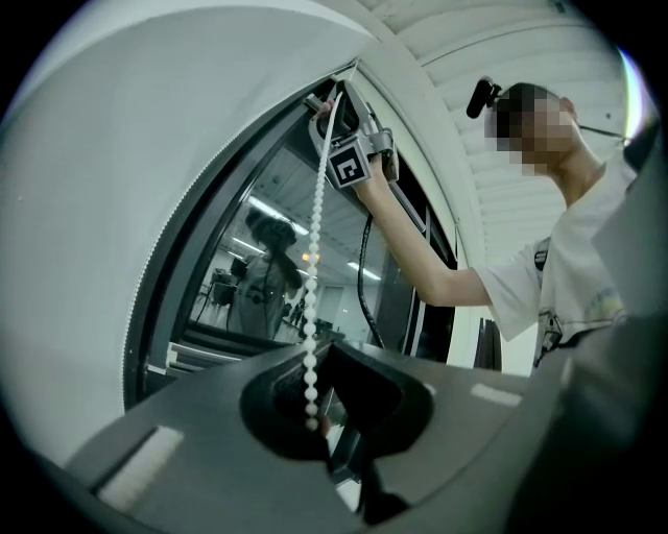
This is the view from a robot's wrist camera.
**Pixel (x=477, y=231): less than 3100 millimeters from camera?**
yes

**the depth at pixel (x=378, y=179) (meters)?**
0.236

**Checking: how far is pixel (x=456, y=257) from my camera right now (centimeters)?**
121.4

